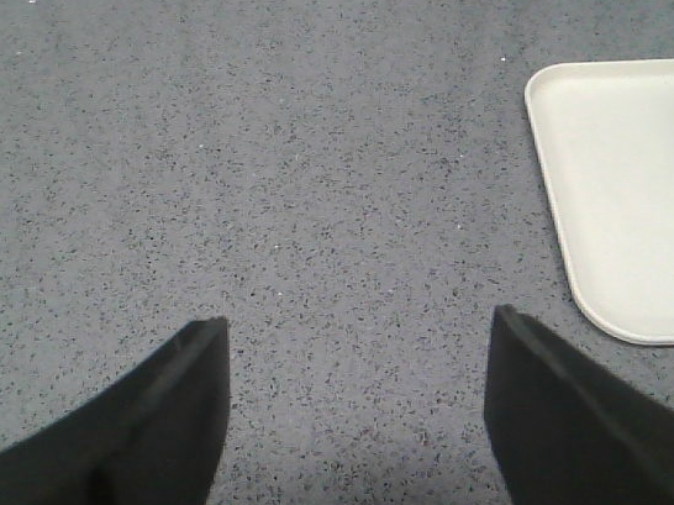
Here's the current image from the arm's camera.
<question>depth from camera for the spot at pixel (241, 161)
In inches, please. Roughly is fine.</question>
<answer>16 in</answer>
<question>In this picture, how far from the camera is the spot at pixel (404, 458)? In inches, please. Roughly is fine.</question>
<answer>11 in</answer>
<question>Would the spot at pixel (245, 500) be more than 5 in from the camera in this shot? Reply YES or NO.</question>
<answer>YES</answer>
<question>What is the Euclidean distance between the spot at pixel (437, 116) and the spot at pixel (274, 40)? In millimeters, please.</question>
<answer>158 mm</answer>
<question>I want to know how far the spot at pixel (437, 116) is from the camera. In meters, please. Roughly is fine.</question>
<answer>0.42 m</answer>
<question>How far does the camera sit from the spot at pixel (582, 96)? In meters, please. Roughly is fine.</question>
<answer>0.42 m</answer>
